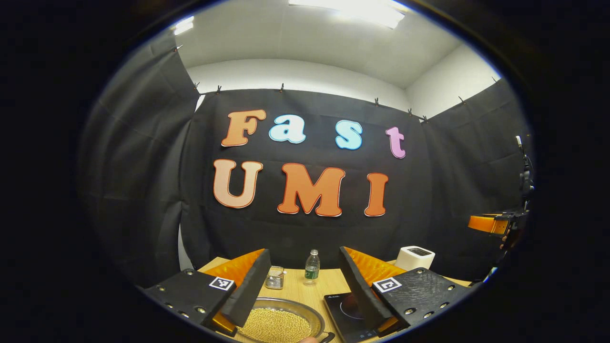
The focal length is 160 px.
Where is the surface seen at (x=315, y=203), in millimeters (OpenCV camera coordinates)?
(65, 176, 835)

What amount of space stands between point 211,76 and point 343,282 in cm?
238.1

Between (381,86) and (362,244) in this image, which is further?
(381,86)

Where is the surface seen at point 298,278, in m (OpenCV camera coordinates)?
(-0.028, 0.585, 0.599)

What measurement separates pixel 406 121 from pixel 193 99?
1.68 m

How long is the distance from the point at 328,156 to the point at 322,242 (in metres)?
0.58

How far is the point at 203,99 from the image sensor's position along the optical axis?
2.920 ft

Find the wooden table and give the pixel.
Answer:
[305,291]

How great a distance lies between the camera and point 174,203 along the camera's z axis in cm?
66.7

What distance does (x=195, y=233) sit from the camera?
2.435 feet

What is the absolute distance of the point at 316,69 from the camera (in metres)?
1.28

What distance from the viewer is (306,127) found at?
87.5cm

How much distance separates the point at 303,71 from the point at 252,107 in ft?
2.98

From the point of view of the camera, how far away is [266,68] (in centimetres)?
125.3

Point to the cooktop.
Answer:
[350,310]

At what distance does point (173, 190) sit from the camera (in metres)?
0.67

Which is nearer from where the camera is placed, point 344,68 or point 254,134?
point 254,134

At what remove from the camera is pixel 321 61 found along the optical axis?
1320mm
